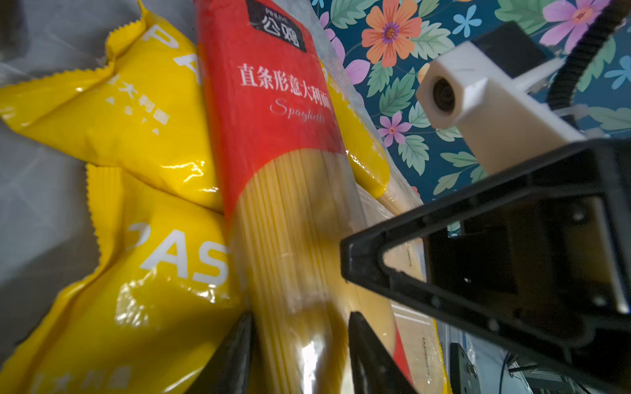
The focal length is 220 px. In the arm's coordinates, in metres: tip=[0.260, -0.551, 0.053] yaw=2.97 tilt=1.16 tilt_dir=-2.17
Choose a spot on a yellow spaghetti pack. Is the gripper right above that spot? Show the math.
Yellow spaghetti pack: at (121, 115)
Going straight down, the gripper lands at: (301, 326)
Error right in the image ~ -0.083 m
Error up in the image ~ 0.065 m
Image right, in the arm's axes = (cos(yaw), sin(yaw)) = (cos(2.97), sin(2.97)) = (-0.985, 0.171)
Image up, in the arm's axes = (-sin(yaw), cos(yaw)) = (-0.171, -0.985)
Move = error right * image right + error up * image up = -0.083 * (-0.985, 0.171) + 0.065 * (-0.171, -0.985) = (0.071, -0.078) m
New position = tip + move = (0.260, -0.551) + (0.071, -0.078) = (0.331, -0.629) m
Distance to move = sqrt(0.071**2 + (-0.078)**2) = 0.105 m
Lined up (within 0.02 m)? 0.105 >= 0.02, so no
